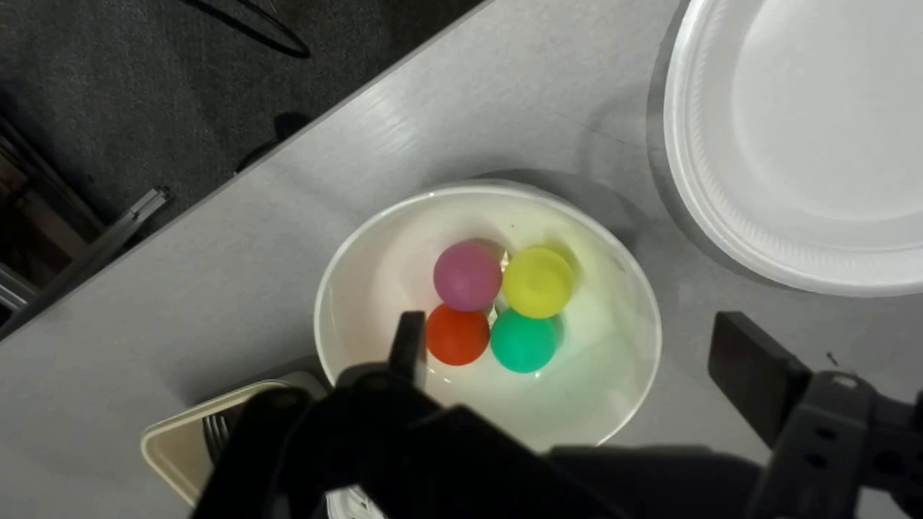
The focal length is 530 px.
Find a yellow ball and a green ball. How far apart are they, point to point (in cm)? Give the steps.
Yellow ball: pixel (539, 272), depth ~ 29.1 cm
Green ball: pixel (523, 337), depth ~ 30.4 cm
Difference in the image plane ~ 3.8 cm
Depth difference = 30.4 - 29.1 = 1.3 cm
Straight-line distance = sqrt(difference in the image plane**2 + depth difference**2) = sqrt(3.8**2 + 1.3**2) = 4.0 cm
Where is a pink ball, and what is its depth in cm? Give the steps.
Pixel: (466, 272)
Edge pixels: (467, 241), (467, 311)
Apparent span = 311 - 241 = 70 px
True span ~ 3.9 cm
Distance from the camera = focal length * true span / apparent span = 530 * 3.9 / 70 = 29.5 cm
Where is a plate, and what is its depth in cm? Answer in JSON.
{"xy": [793, 107], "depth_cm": 27.1}
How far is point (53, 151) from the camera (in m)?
1.26
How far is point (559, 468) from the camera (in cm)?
8.3
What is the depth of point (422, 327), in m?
0.15
